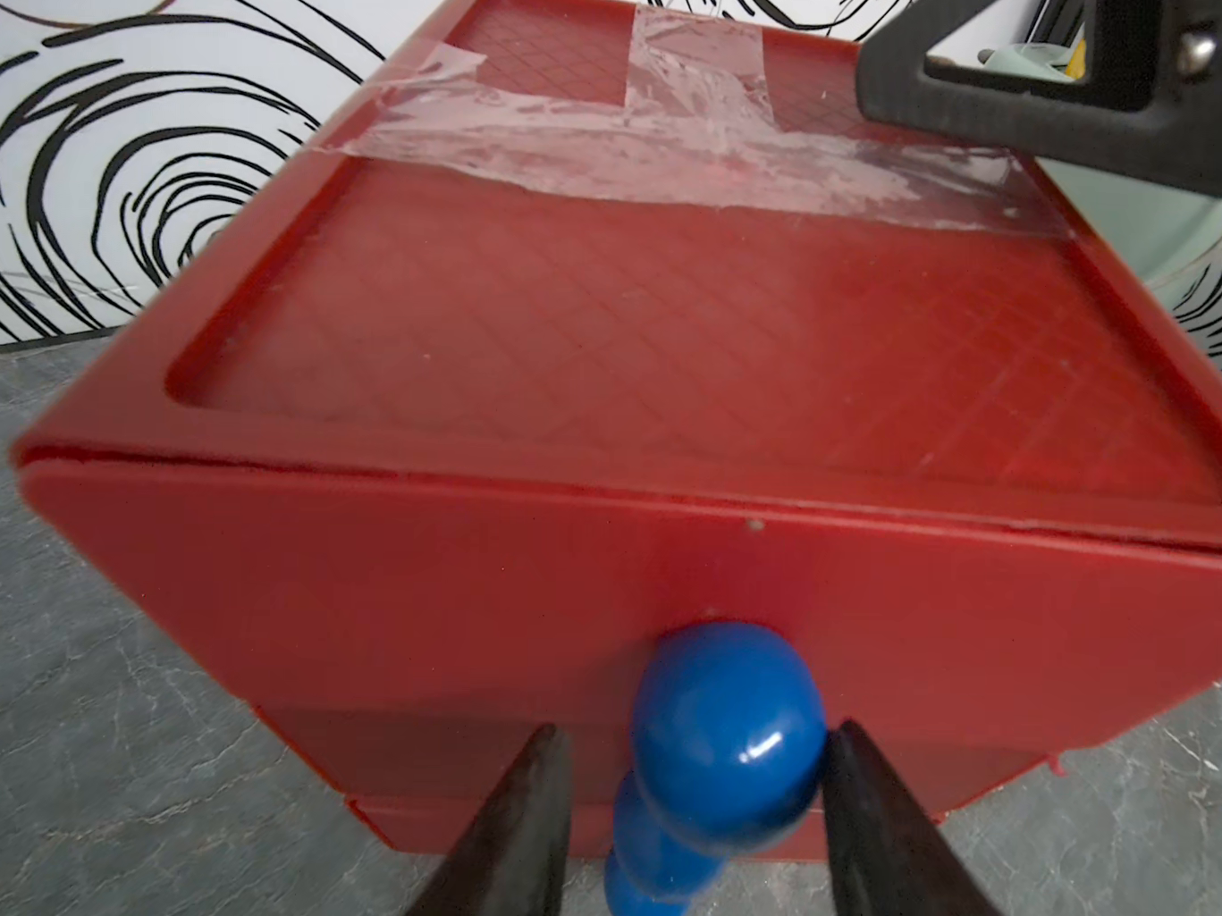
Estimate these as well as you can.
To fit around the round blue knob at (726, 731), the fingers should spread 28 mm.
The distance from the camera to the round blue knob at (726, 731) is 81 mm.
